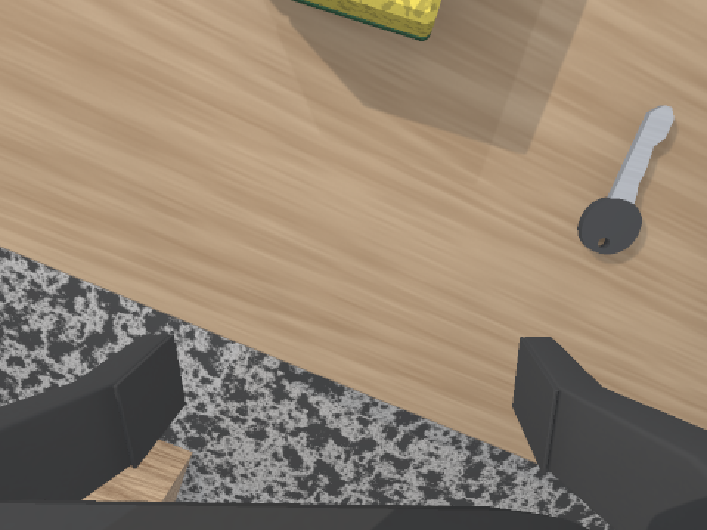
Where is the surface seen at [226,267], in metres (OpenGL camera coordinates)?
(-0.049, -0.001, -0.162)

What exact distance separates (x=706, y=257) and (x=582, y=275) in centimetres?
4.3

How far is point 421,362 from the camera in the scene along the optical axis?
16.6 cm

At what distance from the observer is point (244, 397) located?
1.35m

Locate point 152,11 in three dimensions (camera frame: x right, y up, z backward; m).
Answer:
(-0.063, 0.080, -0.135)

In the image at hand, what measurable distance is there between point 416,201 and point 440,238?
0.02 m

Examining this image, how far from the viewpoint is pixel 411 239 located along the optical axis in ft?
0.49

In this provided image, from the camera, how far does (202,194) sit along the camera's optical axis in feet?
0.50

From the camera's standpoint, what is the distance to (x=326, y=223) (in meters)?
0.15

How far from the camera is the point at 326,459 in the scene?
4.608 feet

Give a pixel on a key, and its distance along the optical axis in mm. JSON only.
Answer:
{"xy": [619, 204], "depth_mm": 133}

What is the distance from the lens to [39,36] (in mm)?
142

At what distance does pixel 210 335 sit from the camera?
4.223ft

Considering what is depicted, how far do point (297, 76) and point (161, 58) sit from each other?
45 millimetres

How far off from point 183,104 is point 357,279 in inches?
3.36
